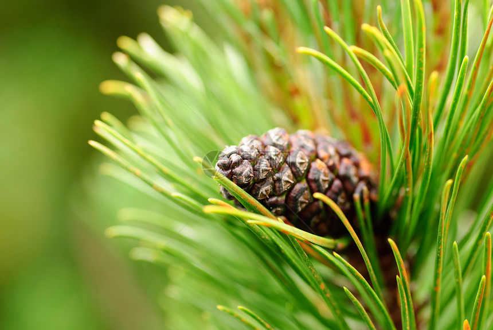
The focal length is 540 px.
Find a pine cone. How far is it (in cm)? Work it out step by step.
Pixel: (298, 177)
Edge pixels: (219, 156), (374, 196)
Size in pixels = sqrt((374 - 219)^2 + (196 - 156)^2) = 160 px
Physical size ≈ 3.2 cm
Distance from the camera = focal length * physical size / size in pixels = 540 * 3.2 / 160 = 10.8 cm
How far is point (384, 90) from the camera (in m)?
0.143
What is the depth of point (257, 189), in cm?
10.1
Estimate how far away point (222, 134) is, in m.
0.140
